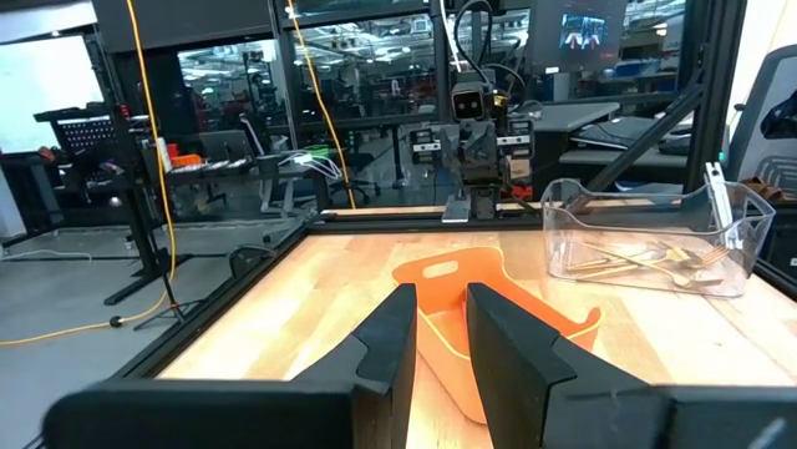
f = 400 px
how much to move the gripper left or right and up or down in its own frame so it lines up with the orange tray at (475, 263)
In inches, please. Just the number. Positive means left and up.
(-3.1, -6.0)
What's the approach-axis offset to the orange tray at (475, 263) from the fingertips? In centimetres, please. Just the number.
35.2
